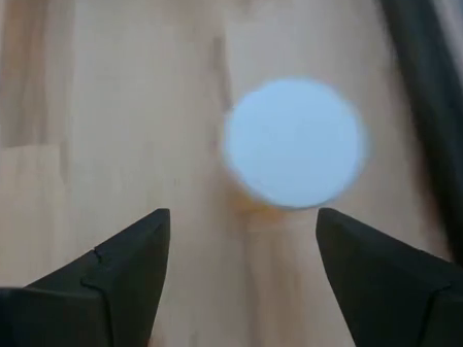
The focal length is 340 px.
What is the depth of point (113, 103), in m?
0.186
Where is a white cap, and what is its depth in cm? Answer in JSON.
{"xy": [295, 142], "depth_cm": 10.8}
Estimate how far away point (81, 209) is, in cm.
16.9
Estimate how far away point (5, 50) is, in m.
0.196
